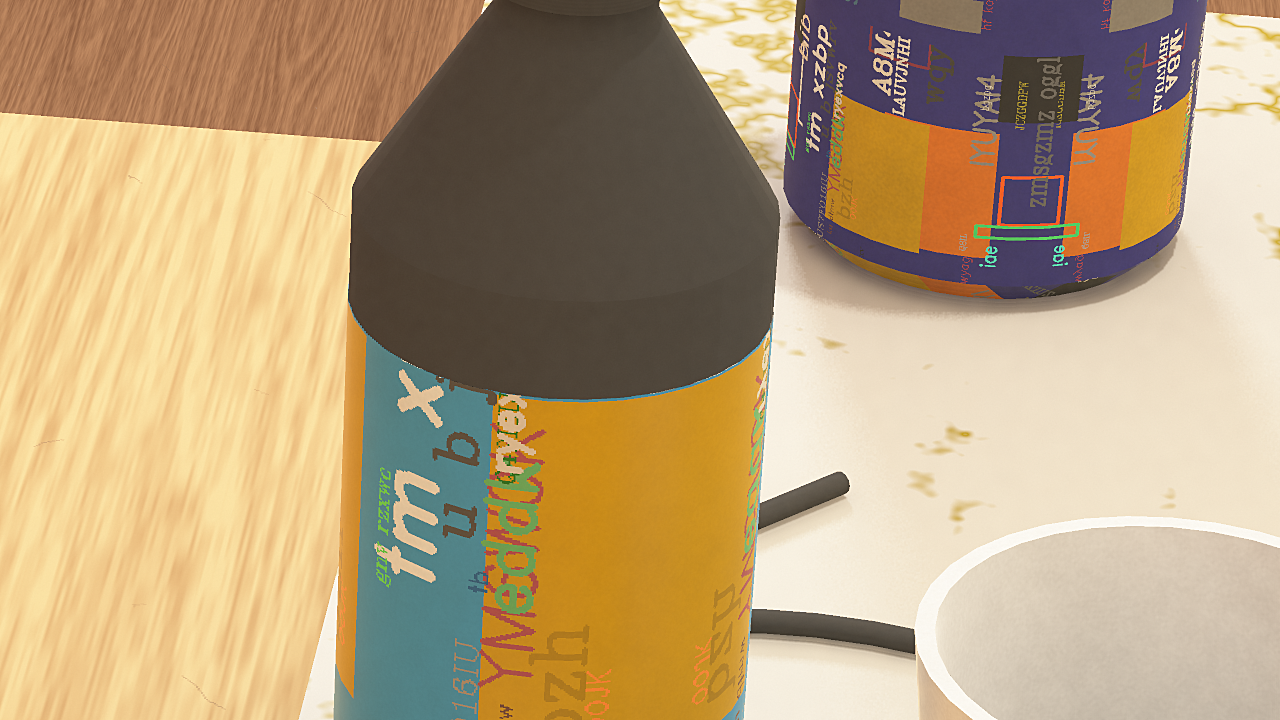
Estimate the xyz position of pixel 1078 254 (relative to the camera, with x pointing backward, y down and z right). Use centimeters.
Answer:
(-113.8, -2.1, 8.9)

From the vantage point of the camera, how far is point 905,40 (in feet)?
3.670

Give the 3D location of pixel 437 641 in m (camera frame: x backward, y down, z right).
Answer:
(-0.907, 0.045, -0.033)

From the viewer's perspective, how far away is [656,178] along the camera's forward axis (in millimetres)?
878

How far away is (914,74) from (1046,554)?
27.2cm

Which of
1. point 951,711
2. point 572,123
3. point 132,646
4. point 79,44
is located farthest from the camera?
point 79,44

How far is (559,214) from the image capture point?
0.874 meters

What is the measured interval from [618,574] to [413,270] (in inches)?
2.37

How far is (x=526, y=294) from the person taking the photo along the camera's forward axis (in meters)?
0.873

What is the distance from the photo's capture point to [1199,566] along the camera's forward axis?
2.848ft

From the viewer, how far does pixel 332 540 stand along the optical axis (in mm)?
1048

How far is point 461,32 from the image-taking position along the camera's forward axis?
3093mm

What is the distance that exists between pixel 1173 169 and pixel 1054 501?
10.5 centimetres

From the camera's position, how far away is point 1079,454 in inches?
42.91

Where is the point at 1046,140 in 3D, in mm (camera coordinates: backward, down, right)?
(-1123, -44, 81)

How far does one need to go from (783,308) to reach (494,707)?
0.244 m

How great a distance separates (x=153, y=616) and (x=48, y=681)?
0.029m

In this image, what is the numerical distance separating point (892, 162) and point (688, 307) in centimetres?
25.7

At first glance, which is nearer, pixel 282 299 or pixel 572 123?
pixel 572 123

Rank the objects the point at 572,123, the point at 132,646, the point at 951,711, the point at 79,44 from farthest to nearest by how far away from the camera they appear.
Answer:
the point at 79,44 → the point at 132,646 → the point at 572,123 → the point at 951,711

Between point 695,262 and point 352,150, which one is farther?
point 352,150

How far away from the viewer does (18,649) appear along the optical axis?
1.007 m

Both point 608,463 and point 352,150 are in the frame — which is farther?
point 352,150
